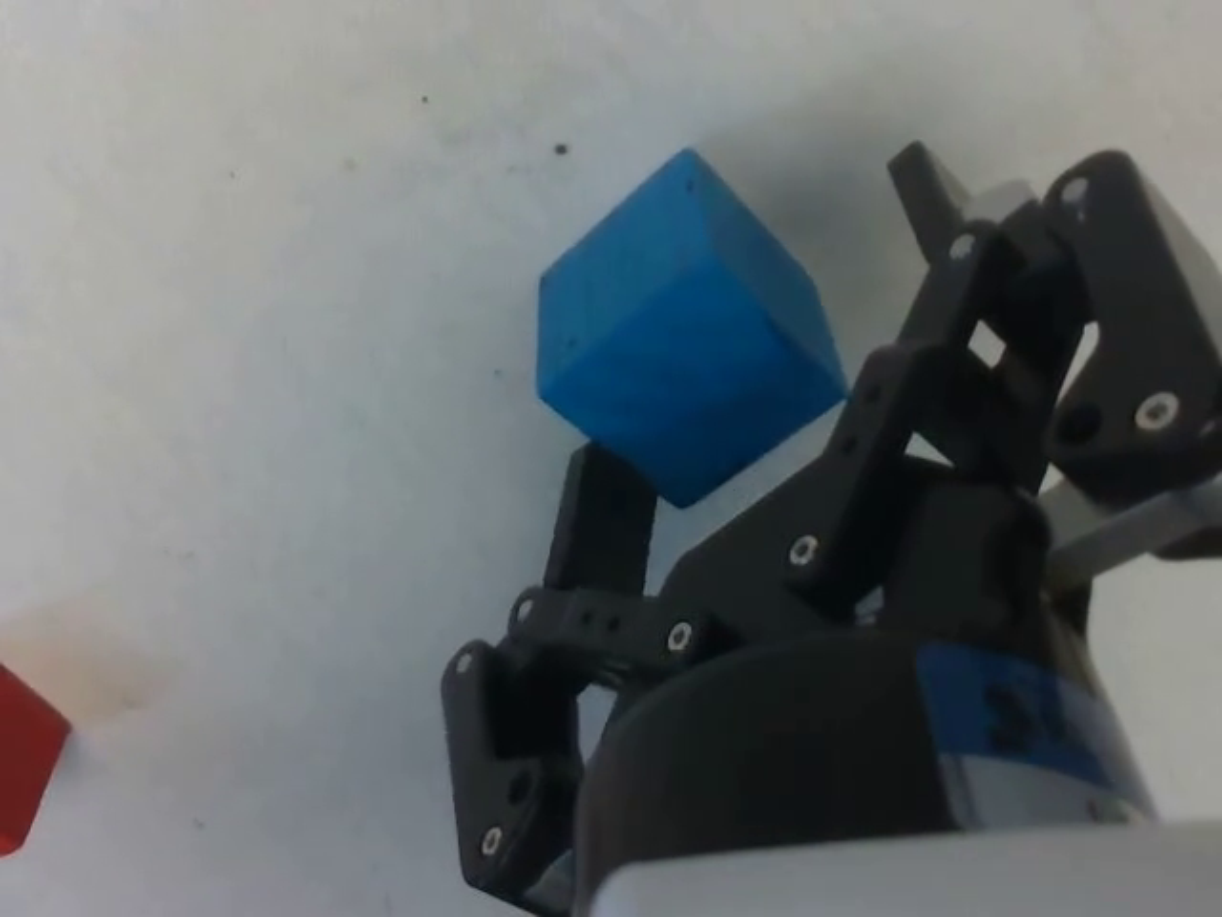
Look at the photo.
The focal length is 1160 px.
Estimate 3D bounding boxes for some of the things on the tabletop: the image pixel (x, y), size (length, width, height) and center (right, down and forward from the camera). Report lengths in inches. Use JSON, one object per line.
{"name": "blue cube", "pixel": [680, 337], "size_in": [1.9, 1.8, 2.4], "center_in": [0.6, -1.3, 10.2]}

